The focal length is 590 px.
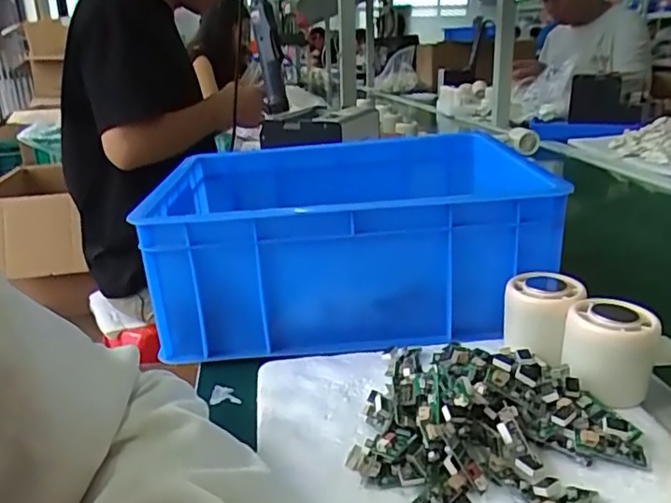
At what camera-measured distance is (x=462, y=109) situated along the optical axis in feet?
6.592

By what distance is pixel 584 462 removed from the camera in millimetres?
332

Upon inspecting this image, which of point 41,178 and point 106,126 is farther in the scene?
point 41,178

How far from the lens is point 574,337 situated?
39.4cm

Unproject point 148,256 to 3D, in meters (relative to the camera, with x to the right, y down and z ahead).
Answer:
(-0.142, 0.004, 0.451)

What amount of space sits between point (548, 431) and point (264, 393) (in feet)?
0.637

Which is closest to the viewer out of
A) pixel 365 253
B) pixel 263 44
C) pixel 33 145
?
pixel 365 253

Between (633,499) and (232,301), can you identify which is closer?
(633,499)

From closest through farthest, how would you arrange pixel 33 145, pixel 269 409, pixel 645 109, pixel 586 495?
pixel 586 495
pixel 269 409
pixel 645 109
pixel 33 145

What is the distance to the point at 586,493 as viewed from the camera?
1.015 ft

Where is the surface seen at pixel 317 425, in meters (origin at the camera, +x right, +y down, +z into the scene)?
(-0.012, 0.113, 0.384)

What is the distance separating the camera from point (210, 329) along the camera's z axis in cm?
48.7

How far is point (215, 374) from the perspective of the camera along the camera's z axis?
0.461 metres

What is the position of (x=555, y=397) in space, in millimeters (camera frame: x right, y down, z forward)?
(136, 90, 367)

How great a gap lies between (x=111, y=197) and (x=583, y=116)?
3.494 feet

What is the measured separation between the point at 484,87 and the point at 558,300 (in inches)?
68.36

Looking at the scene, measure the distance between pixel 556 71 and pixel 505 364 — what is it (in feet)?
4.519

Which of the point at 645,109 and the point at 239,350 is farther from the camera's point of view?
the point at 645,109

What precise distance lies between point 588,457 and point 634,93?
1241 mm

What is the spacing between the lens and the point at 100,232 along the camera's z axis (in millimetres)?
1052

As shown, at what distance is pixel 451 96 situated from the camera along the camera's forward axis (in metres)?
2.007

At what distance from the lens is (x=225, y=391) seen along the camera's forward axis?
446 millimetres

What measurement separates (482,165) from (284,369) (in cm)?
36.4
